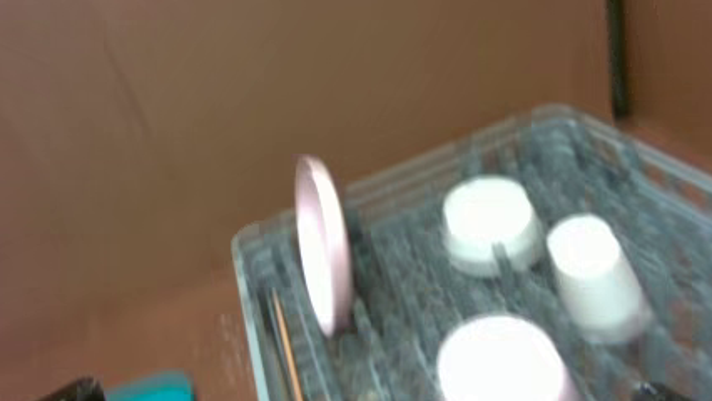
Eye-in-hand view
Q1. What's the depth to pixel (467, 196)?
A1. 0.65 meters

Q2. camera to pixel (149, 199) distance pls
A2. 0.78 meters

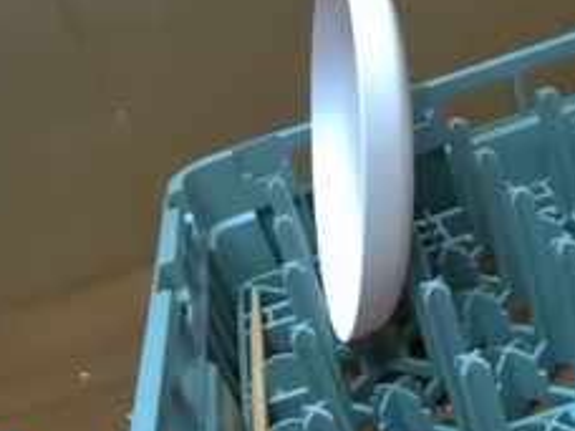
Q3. What's the depth to pixel (573, 306)?
A3. 0.32 meters

Q4. camera to pixel (124, 91) distance pls
A4. 0.60 meters

